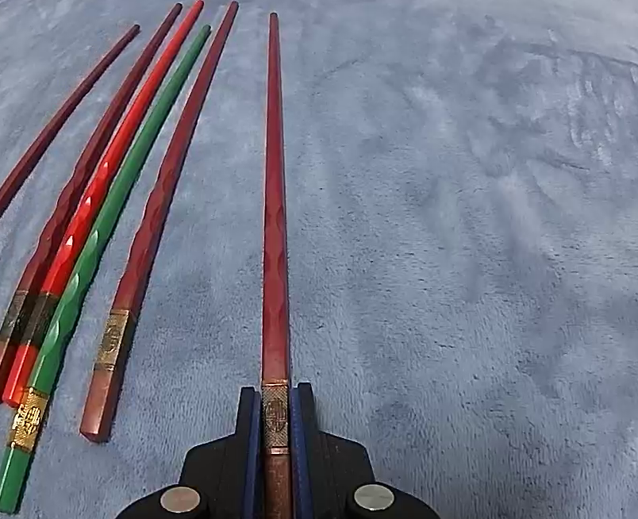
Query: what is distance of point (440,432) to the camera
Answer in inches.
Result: roughly 4.6 inches
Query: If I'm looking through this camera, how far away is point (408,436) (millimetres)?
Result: roughly 117 millimetres
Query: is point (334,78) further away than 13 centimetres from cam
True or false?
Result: true
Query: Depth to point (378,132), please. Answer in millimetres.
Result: roughly 180 millimetres
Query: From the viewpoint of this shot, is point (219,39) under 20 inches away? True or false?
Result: true
